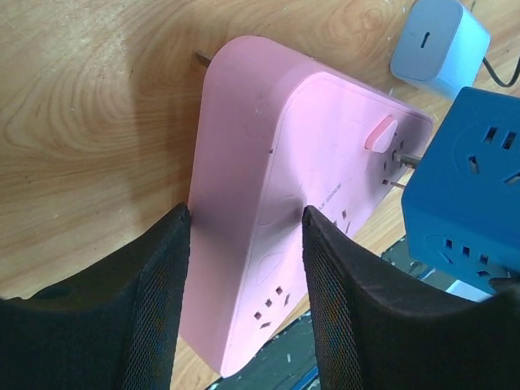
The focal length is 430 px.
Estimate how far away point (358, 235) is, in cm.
26.9
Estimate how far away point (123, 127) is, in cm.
14.1
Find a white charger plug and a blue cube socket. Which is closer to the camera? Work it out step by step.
White charger plug: at (445, 39), depth ≈ 20.4 cm
Blue cube socket: at (516, 194), depth ≈ 14.2 cm
Comparison: 14.2 < 20.4
Closer to the camera: blue cube socket
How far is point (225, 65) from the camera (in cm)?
12.5
